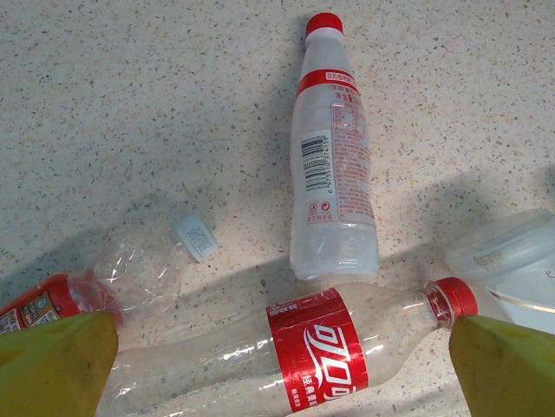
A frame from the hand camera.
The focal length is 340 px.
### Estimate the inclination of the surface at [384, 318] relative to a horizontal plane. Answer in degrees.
37

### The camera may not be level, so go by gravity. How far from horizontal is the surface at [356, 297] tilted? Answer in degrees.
52

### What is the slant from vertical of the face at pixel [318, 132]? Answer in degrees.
64

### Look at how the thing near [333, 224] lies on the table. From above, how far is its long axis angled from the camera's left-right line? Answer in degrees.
89

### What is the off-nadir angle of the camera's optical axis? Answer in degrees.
12

